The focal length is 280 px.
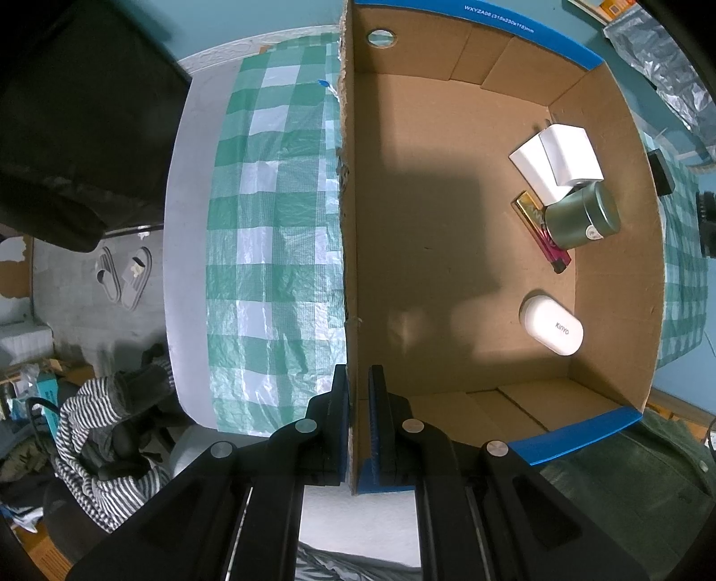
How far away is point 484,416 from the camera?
0.168 m

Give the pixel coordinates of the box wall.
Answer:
[349, 268]

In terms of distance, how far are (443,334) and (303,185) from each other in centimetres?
16.6

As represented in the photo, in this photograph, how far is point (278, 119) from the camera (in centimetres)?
20.0

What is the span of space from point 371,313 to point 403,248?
0.186ft

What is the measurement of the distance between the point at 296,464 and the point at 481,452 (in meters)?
0.053

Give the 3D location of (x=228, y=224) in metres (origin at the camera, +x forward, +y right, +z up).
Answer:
(0.208, -0.107, 0.065)

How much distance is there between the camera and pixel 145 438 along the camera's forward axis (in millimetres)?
770

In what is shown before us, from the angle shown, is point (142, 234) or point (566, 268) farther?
point (142, 234)

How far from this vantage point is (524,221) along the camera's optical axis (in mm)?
203

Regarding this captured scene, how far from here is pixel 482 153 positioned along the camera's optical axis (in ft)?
0.659

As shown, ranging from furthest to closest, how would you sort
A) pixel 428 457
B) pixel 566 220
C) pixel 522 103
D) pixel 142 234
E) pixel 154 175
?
pixel 142 234, pixel 154 175, pixel 522 103, pixel 566 220, pixel 428 457

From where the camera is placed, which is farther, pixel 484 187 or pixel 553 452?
pixel 484 187

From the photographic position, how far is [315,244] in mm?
209

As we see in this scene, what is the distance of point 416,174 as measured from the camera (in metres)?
0.204

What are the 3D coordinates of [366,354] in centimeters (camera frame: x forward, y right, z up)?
(21.5, 0.9, -4.2)

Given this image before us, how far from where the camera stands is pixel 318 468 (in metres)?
0.066

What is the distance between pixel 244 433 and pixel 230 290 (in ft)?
0.441
